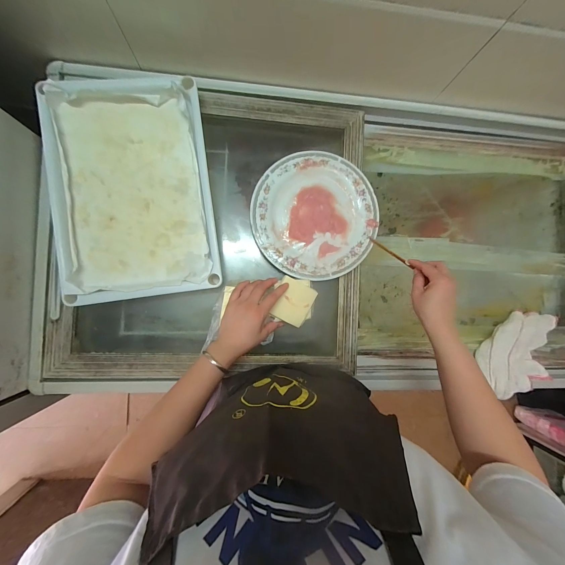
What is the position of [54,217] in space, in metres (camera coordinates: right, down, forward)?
(-0.390, -0.112, 0.434)

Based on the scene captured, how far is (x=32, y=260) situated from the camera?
18.22 inches

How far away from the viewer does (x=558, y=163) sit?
60.9 centimetres

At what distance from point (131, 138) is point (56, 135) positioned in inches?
4.87

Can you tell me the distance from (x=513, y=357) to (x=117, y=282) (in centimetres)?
81.7

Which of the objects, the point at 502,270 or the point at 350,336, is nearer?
the point at 350,336

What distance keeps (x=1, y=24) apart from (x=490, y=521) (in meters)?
0.872

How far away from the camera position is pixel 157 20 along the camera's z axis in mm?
454

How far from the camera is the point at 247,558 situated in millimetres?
176

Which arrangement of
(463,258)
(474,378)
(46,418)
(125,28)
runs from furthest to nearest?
(46,418)
(463,258)
(125,28)
(474,378)

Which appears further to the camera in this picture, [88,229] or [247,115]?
[247,115]

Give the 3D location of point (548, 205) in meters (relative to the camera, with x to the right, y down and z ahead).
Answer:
(0.659, -0.191, 0.629)

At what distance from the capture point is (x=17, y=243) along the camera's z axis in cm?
44.4

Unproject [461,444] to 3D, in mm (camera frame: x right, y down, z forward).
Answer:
(255, 231, 361)

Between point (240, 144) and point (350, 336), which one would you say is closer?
point (350, 336)

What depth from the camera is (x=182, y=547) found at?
0.590 feet

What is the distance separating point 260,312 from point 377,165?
1.428ft

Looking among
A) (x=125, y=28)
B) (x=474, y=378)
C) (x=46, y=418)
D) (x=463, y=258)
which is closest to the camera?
(x=474, y=378)

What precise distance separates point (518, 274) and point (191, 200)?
2.451 ft

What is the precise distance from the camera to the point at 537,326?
1.884ft

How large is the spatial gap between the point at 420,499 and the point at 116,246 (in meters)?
0.540

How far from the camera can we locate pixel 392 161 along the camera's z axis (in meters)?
0.575

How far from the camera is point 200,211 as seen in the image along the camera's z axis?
46.8 cm
